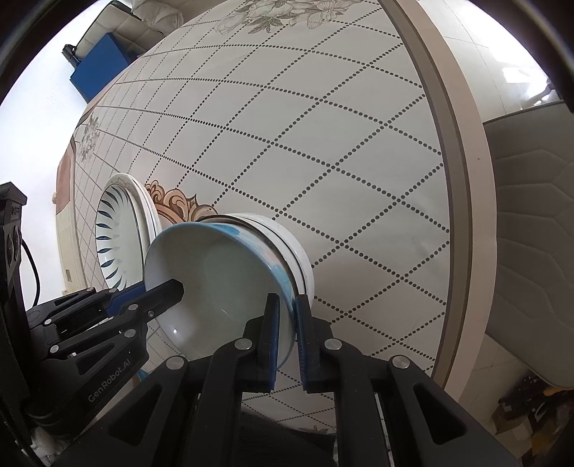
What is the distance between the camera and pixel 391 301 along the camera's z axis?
17.5 cm

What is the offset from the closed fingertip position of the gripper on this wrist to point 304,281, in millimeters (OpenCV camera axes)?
(11, -13, 11)

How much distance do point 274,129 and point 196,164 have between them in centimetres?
9.8

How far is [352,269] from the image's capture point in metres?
0.184

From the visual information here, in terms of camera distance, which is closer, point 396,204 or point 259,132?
point 396,204

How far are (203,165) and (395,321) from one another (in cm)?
25.0

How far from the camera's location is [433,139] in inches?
5.47

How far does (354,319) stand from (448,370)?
13.2 centimetres

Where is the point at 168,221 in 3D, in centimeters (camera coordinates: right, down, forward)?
(-14.7, -2.8, 25.0)

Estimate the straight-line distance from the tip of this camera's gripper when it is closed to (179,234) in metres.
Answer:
0.081

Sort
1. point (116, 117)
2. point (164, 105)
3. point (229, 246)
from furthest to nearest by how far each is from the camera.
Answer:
point (116, 117)
point (164, 105)
point (229, 246)

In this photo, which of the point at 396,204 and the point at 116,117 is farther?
the point at 116,117

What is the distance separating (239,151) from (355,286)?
168 mm

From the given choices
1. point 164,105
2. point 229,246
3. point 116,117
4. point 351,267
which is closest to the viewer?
point 229,246

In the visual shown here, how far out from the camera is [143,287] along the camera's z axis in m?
0.139

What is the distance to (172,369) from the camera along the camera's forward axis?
0.198 feet

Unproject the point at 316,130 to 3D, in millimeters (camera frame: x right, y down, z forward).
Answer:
(27, -99, 173)

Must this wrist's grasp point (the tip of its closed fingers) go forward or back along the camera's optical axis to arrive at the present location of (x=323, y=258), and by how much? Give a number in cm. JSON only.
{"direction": "forward", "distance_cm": 6.2}

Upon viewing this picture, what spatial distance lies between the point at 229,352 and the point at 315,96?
20.3 centimetres

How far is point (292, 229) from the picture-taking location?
0.196m

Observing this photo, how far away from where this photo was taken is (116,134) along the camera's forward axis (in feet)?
0.915

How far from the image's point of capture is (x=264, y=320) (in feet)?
0.317

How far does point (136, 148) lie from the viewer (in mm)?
259

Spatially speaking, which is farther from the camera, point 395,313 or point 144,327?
point 395,313

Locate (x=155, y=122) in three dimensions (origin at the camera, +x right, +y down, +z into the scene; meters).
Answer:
(-0.184, -0.171, 0.238)

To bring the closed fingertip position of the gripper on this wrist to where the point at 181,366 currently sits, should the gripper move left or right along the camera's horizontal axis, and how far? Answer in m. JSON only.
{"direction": "left", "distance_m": 0.038}

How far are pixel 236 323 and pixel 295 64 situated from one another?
9.66 inches
